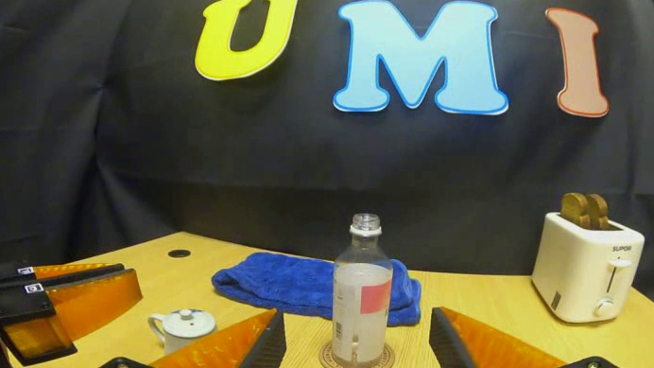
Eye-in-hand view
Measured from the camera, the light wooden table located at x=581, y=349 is 21.0 centimeters away.
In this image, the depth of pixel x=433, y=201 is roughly 55.4 centimeters.
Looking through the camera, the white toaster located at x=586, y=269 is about 25.8 centimeters away.
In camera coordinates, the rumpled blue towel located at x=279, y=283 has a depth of 43.9 centimeters.
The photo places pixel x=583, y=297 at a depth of 25.6 centimeters.
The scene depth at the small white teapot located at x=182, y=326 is 23.6 centimeters.
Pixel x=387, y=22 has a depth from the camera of 56.1 centimeters.
